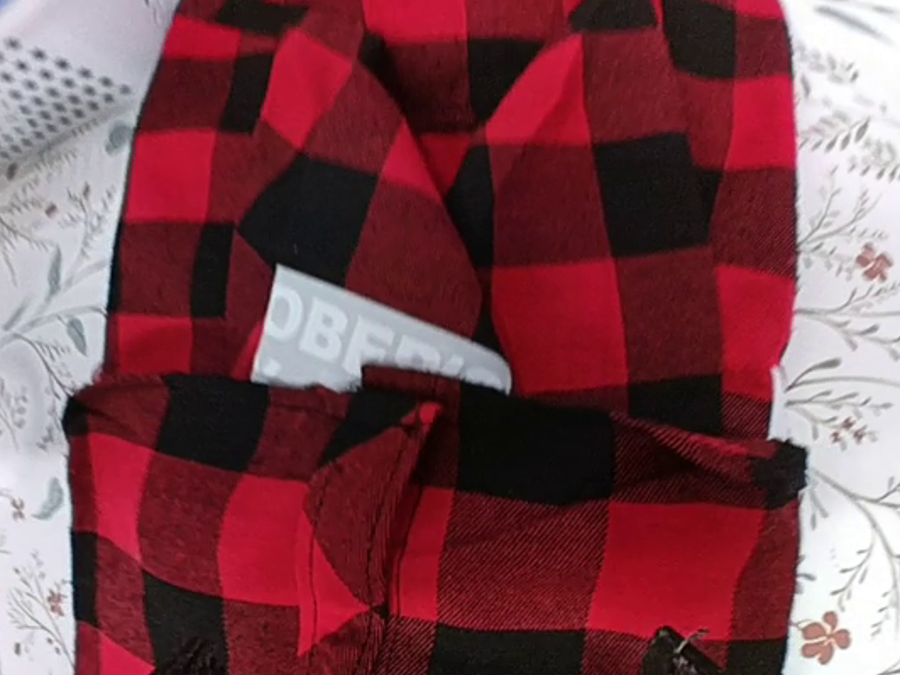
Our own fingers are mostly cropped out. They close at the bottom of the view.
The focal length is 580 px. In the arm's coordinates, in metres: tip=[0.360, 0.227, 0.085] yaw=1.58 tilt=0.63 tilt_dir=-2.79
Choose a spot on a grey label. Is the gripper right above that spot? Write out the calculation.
Grey label: pixel (323, 332)
Where the gripper would land: (470, 609)
Gap right in the image ≈ -0.040 m
Gap up in the image ≈ 0.073 m
Image right, in the arm's axes = (cos(yaw), sin(yaw)) = (cos(1.58), sin(1.58)) = (-0.009, 1.000)
Image up, in the arm's axes = (-sin(yaw), cos(yaw)) = (-1.000, -0.009)
Move = gap right · image right + gap up · image up = -0.040 · (-0.009, 1.000) + 0.073 · (-1.000, -0.009) = (-0.073, -0.041) m
New position = tip + move = (0.360, 0.227) + (-0.073, -0.041) = (0.287, 0.186) m
Distance to move = √((-0.073)² + (-0.041)²) = 0.084 m
Lined up (within 0.02 m)? 0.084 ≥ 0.02, so no
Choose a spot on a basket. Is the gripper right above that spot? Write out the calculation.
Basket: pixel (68, 58)
Where the gripper would land: (470, 609)
Gap right in the image ≈ -0.146 m
Gap up in the image ≈ 0.189 m
Image right, in the arm's axes = (cos(yaw), sin(yaw)) = (cos(1.58), sin(1.58)) = (-0.009, 1.000)
Image up, in the arm's axes = (-sin(yaw), cos(yaw)) = (-1.000, -0.009)
Move = gap right · image right + gap up · image up = -0.146 · (-0.009, 1.000) + 0.189 · (-1.000, -0.009) = (-0.188, -0.148) m
New position = tip + move = (0.360, 0.227) + (-0.188, -0.148) = (0.172, 0.079) m
Distance to move = √((-0.188)² + (-0.148)²) = 0.239 m
Lined up (within 0.02 m)? 0.239 ≥ 0.02, so no
